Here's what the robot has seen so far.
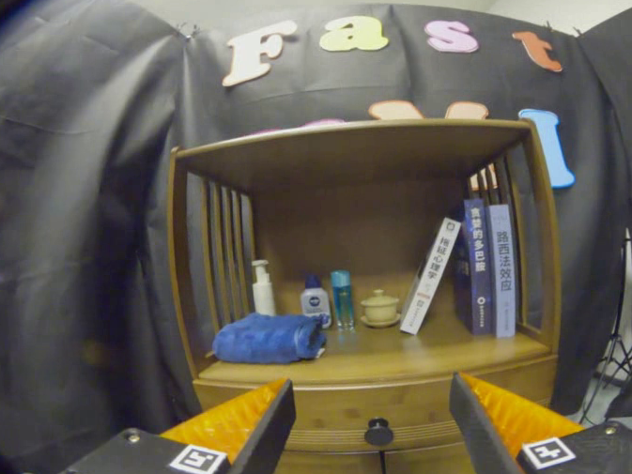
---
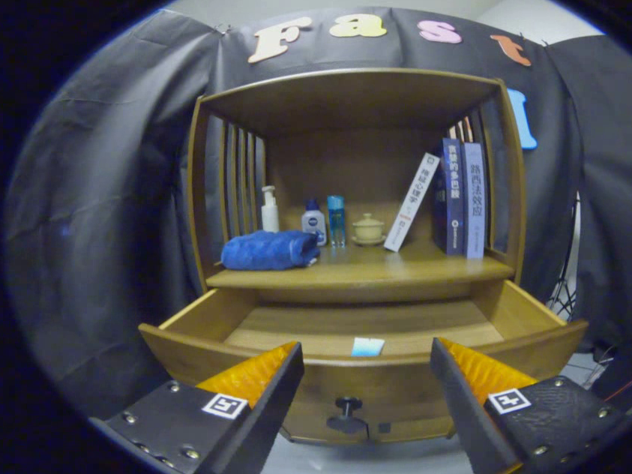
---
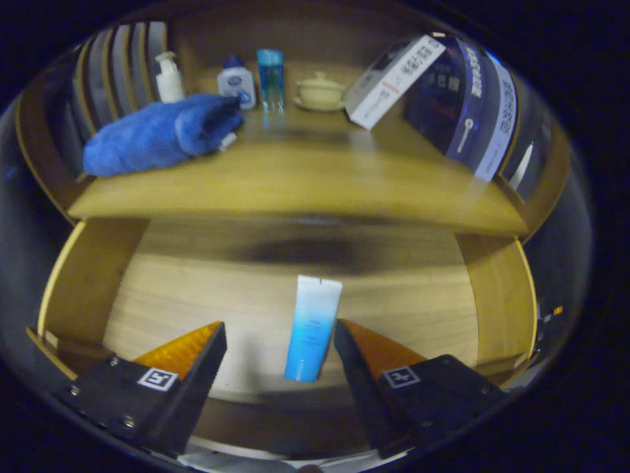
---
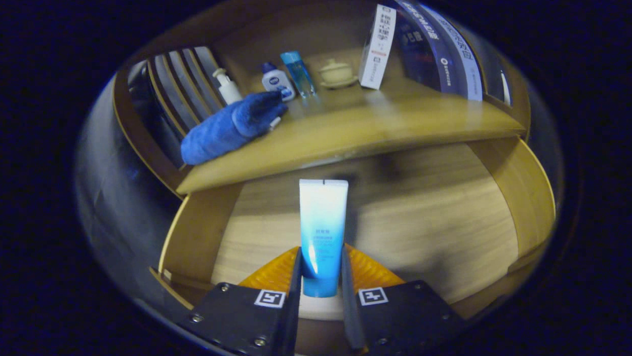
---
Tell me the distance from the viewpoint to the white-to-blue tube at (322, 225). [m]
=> Around 0.122 m
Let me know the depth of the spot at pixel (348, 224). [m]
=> Around 0.197 m
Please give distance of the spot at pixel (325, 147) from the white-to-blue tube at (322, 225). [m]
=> Around 0.079 m
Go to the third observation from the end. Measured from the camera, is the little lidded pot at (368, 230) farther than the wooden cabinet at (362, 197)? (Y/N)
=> N
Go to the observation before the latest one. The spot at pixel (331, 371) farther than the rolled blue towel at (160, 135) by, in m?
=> Around 0.038 m
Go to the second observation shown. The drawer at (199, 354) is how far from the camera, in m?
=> Around 0.191 m
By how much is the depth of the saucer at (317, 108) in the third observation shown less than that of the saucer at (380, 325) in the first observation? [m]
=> 0.314 m
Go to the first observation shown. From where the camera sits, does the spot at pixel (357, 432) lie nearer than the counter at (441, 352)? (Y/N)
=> Y
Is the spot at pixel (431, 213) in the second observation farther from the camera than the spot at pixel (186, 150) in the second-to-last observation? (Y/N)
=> Y
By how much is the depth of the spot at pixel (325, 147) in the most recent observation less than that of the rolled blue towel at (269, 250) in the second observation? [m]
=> 0.276 m
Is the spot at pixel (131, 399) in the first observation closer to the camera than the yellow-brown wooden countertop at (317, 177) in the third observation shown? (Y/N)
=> N
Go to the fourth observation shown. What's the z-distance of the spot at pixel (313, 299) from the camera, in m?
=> Around 0.139 m
